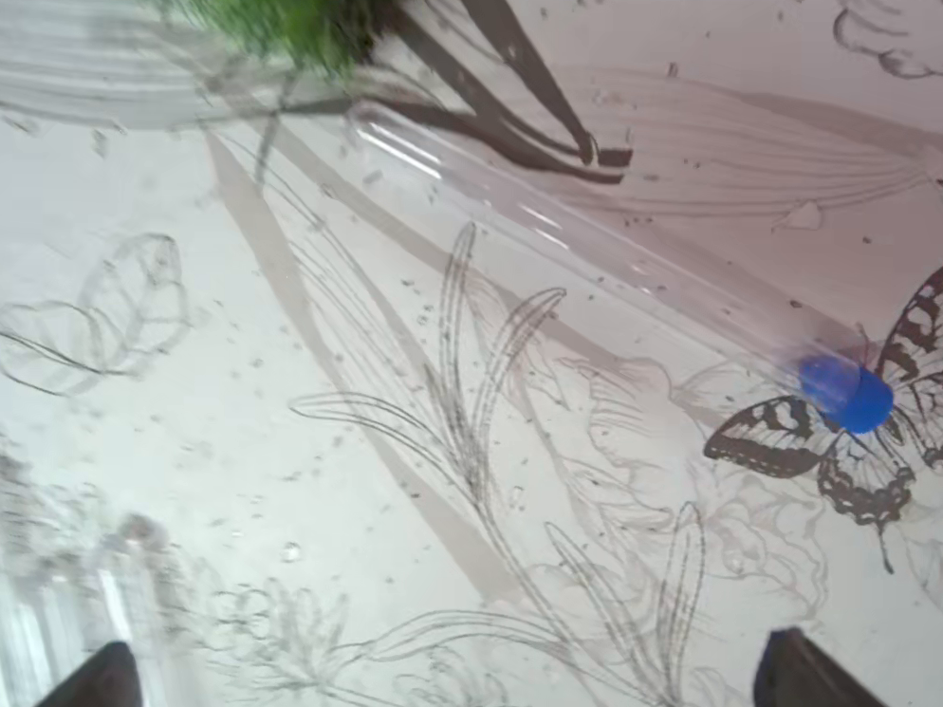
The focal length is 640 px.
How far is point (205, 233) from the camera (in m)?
0.18
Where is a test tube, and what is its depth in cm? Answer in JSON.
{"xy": [800, 344], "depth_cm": 18.2}
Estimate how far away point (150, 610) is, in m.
0.19
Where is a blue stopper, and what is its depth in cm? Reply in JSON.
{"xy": [843, 388], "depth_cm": 17.1}
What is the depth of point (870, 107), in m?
0.17
